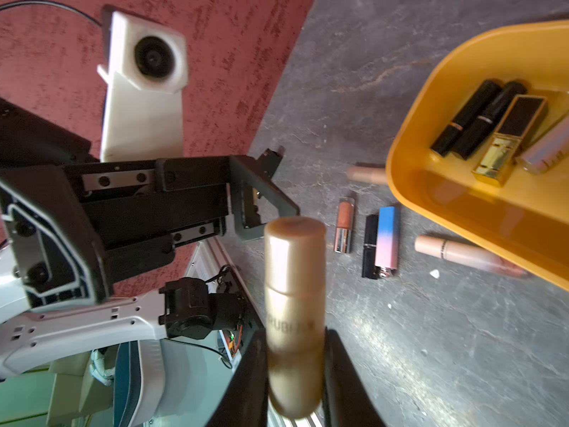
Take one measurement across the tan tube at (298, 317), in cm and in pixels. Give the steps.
Actual size ≈ 1.9 cm
Edges: (266, 317), (324, 317)
Size in pixels = 324 - 266 = 58 px
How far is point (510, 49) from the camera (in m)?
0.21
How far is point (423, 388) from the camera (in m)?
0.24
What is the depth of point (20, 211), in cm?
10.1
